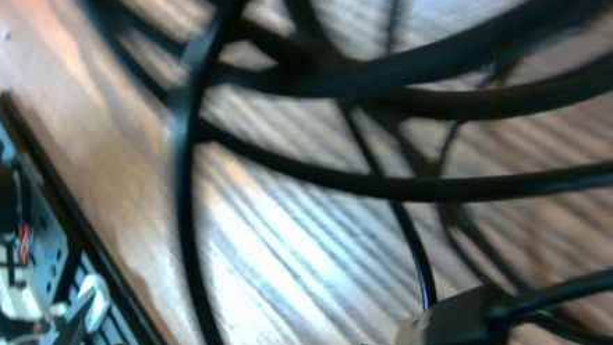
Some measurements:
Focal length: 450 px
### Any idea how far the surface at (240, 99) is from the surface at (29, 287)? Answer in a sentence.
The distance separating the surface at (240, 99) and the surface at (29, 287) is roughly 0.242 metres.

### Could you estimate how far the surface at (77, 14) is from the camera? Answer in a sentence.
The estimated depth of the surface at (77, 14) from the camera is 0.345 metres.

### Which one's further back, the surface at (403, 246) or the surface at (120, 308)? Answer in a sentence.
Ranking the surface at (403, 246) and the surface at (120, 308) by depth, the farther comes out as the surface at (120, 308).

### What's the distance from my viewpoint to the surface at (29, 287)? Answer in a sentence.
The distance from the camera to the surface at (29, 287) is 0.328 metres.

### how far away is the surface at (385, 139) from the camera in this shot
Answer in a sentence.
The depth of the surface at (385, 139) is 0.187 metres.

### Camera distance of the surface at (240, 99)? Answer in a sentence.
In camera coordinates, the surface at (240, 99) has a depth of 0.237 metres.

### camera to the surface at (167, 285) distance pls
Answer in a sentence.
The camera's distance to the surface at (167, 285) comes out to 0.276 metres.

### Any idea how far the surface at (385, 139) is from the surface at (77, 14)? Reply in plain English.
Straight-line distance, the surface at (385, 139) to the surface at (77, 14): 0.287 metres.

